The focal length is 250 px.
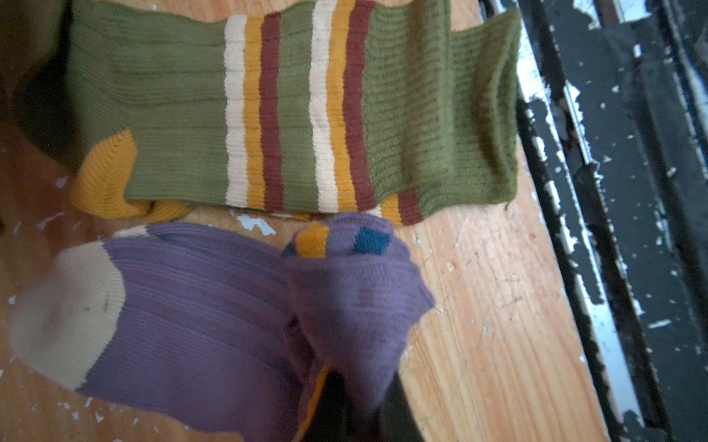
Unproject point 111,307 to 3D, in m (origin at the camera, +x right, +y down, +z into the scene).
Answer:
(-0.129, 0.046, 0.129)

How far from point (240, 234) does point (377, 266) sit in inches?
3.68

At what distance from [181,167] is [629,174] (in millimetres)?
209

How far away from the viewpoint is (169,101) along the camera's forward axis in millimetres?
130

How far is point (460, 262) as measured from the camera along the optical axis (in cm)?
11.9

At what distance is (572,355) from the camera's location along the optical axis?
11.3cm

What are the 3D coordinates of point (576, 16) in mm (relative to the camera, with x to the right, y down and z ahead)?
(100, -85, 114)

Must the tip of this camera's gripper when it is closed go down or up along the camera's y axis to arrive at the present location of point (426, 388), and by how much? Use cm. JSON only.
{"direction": "down", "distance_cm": 2.9}

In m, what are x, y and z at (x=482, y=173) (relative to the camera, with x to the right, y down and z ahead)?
(0.053, -0.016, 0.108)

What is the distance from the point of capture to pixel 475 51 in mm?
103

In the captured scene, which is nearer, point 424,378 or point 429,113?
point 429,113

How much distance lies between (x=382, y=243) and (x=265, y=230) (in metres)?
0.080

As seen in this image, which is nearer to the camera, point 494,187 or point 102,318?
point 494,187

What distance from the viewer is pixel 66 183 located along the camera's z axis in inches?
5.93

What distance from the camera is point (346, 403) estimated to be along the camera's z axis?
0.067m

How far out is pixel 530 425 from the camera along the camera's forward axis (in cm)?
11.6

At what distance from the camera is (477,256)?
4.64 inches

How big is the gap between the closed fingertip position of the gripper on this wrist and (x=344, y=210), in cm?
5.7

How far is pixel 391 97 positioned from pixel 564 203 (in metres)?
0.092

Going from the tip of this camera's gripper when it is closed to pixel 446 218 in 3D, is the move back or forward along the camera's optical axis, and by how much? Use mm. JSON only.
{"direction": "forward", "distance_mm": 26}

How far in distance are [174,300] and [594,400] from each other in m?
0.204

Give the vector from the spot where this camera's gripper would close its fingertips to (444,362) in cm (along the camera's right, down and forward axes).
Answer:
(4.2, 1.7, 2.7)

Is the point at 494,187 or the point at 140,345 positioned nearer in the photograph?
the point at 494,187

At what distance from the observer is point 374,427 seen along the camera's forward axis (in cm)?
6.3

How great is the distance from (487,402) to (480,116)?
123 mm
